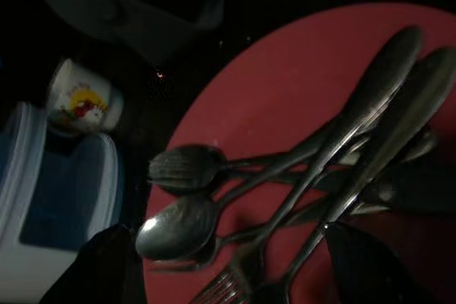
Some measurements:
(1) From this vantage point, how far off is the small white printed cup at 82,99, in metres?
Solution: about 0.413 m
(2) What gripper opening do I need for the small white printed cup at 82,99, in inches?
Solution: about 4.3 in
